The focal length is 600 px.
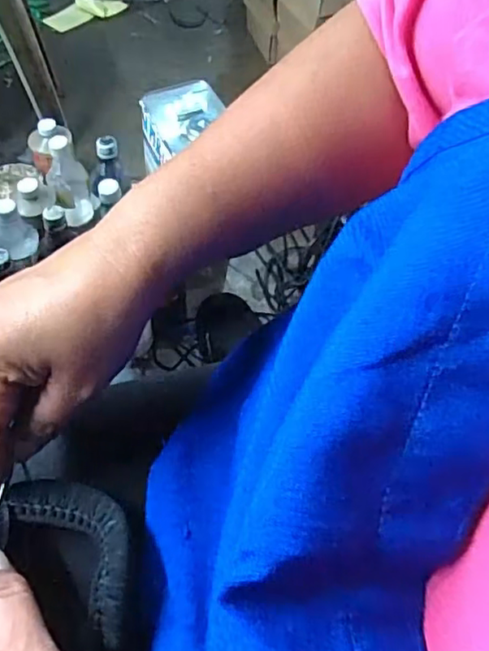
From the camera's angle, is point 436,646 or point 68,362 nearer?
point 436,646

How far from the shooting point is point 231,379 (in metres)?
0.346

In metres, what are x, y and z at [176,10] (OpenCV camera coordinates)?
(-0.174, -0.778, 1.394)

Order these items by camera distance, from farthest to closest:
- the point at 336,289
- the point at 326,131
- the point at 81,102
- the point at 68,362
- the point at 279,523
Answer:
the point at 81,102, the point at 326,131, the point at 68,362, the point at 336,289, the point at 279,523

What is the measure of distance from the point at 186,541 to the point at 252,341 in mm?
114

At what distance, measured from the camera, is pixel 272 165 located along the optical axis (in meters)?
0.288

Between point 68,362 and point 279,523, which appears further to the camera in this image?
point 68,362

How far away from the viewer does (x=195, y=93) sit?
0.859m

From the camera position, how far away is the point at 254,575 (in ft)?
0.523

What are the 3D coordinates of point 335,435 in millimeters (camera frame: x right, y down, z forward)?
(20, 27, 162)

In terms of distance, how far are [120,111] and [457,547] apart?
109.7cm

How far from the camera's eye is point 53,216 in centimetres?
75.6

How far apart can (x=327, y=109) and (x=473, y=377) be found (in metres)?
0.172

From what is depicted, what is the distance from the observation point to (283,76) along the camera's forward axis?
0.302 m

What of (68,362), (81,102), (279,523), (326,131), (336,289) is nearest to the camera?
(279,523)

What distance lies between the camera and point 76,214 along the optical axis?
95.7cm

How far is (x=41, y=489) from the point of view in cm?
30.5

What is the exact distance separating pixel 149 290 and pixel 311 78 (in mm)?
130

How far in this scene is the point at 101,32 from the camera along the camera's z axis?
1313 mm

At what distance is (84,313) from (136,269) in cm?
3.1

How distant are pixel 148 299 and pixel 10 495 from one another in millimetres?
128

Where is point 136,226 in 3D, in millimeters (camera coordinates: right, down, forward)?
(-53, -48, 273)

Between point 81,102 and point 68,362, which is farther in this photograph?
point 81,102
